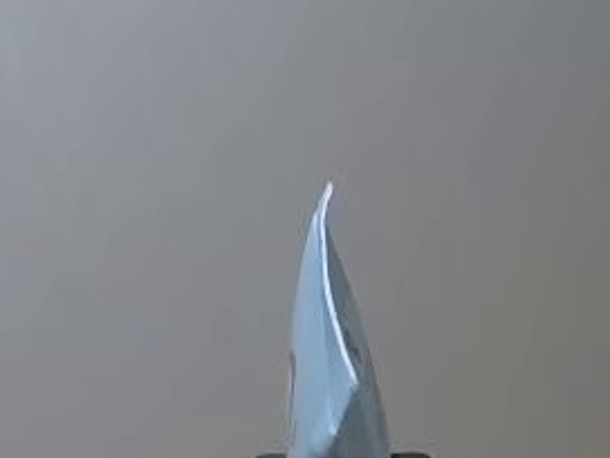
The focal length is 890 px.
Operator: Can you tell if the spot at (x=543, y=342) is more than 12 in away from the camera?
Robot: yep
Operator: Not the pixel distance, the real one: how far is the spot at (x=445, y=176) from the spot at (x=43, y=333)?
Robot: 6.7 in
Operator: Looking at this photo, what's the depth of the spot at (x=485, y=275)?
Robot: 14.6 in
Operator: From this vantage point, how far off is the spot at (x=597, y=117)?
Robot: 15.6 in
